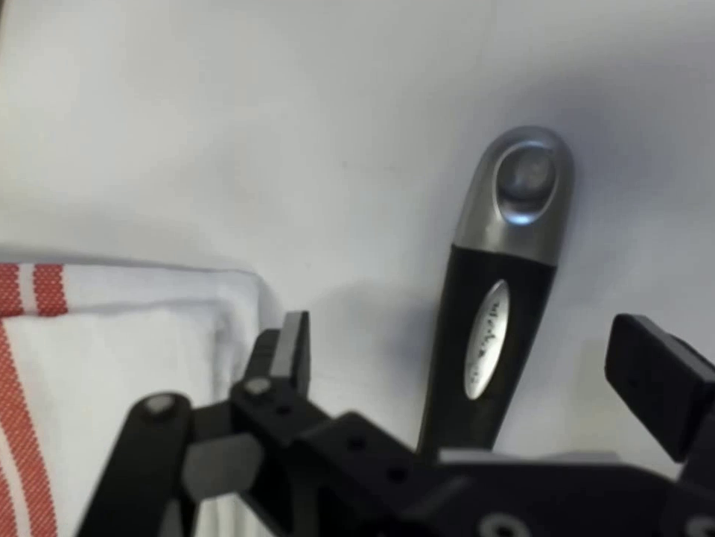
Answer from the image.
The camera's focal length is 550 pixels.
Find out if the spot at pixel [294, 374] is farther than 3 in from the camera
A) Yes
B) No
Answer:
A
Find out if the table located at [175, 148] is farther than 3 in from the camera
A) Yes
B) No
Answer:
A
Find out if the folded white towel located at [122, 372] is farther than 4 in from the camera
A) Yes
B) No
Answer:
A
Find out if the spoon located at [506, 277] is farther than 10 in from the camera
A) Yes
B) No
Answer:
B
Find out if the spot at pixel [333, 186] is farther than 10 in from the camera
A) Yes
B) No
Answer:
B
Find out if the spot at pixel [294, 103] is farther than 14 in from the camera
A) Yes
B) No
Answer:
B
